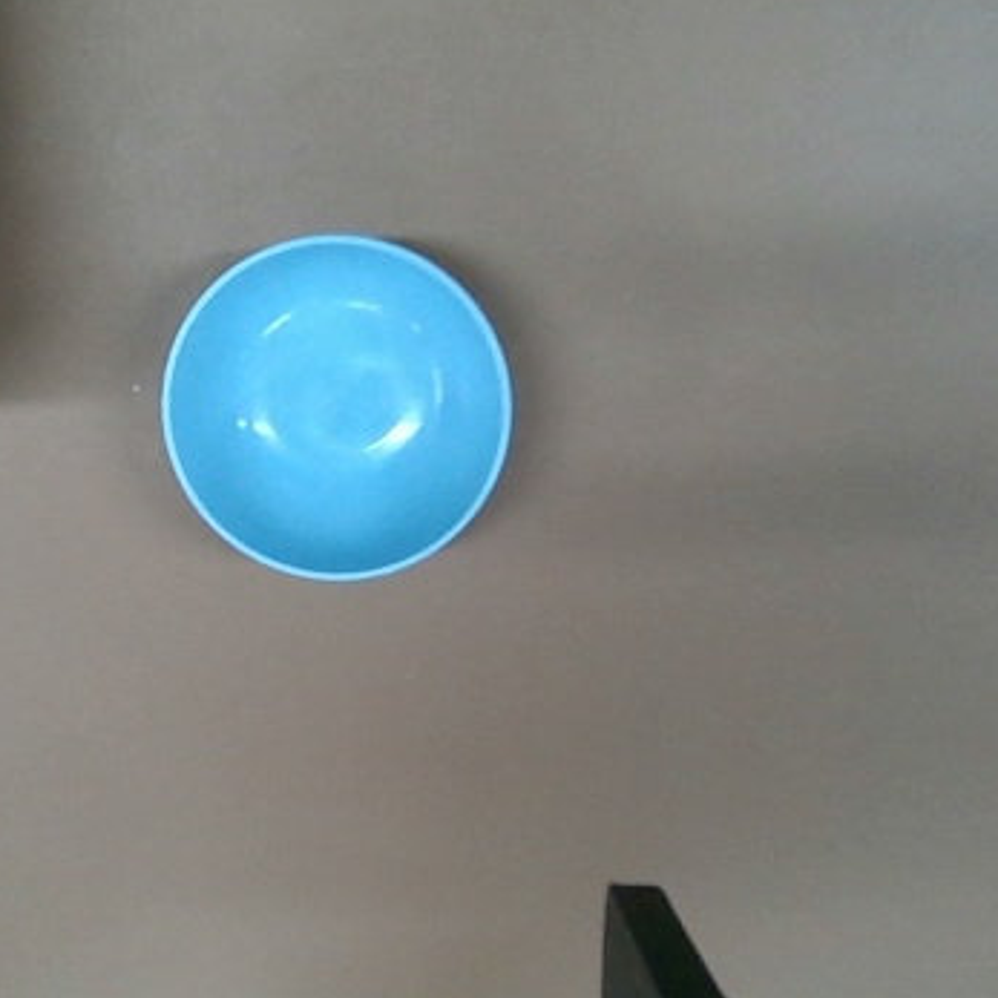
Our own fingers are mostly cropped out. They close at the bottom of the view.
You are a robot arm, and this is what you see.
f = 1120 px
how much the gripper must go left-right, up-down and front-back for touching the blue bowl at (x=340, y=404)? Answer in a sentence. Move the gripper 0.8 cm right, 8.8 cm up and 31.2 cm forward.
